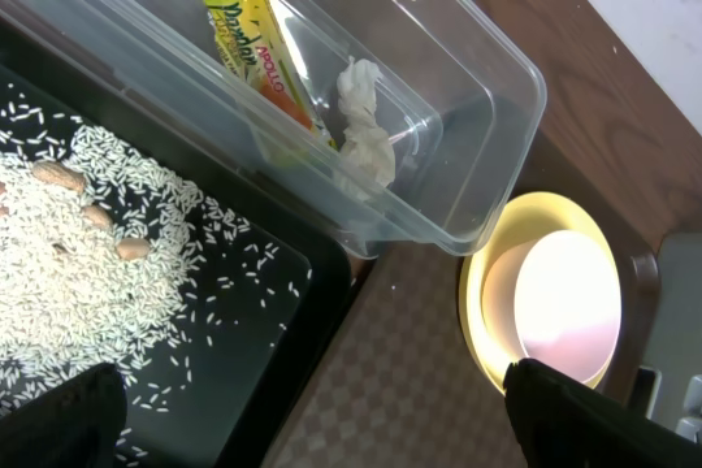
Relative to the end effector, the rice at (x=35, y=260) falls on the left.
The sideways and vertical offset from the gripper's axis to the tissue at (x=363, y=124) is 1.4 inches right and 0.5 inches up.
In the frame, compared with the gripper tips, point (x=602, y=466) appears lower.
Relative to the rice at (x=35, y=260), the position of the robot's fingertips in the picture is lower.
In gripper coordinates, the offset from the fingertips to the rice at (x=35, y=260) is 6.1 inches left, 1.8 inches down and 5.3 inches forward.
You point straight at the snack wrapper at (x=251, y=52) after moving 1.6 inches left and 2.3 inches up.
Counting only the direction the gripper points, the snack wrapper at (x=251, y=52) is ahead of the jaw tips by 9.3 inches.
